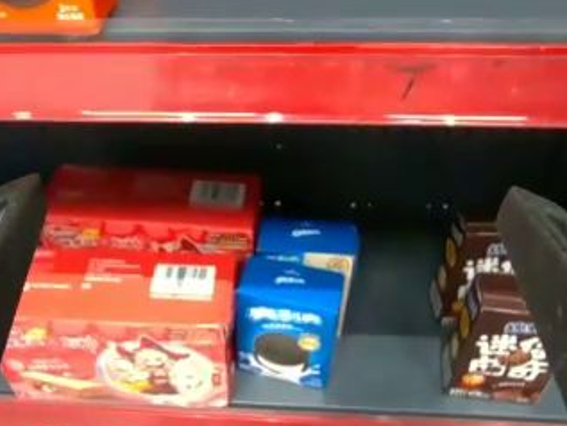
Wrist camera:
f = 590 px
Input: What's the z-distance of the point at (335, 419) from the camera? No need to be exact. Say it as you would aloud.
Output: Six hundred twenty-nine millimetres.
Input: Work out how far the point at (342, 403) is from the camera's viewpoint. No need to be exact. Say it as you would aloud.
Output: Six hundred thirty-five millimetres.
Input: Length of the straight line joining the point at (335, 419) and the point at (378, 215)? No need to be exact. Say it as you would aloud.
Output: Two hundred ninety-three millimetres.
Input: Okay, the point at (499, 278) versus the point at (378, 215): which one's closer to the camera?
Output: The point at (499, 278).
Input: how much behind the point at (326, 65) is the point at (313, 366)
No need to be exact. Say it as you would aloud.
Output: Three hundred eight millimetres.
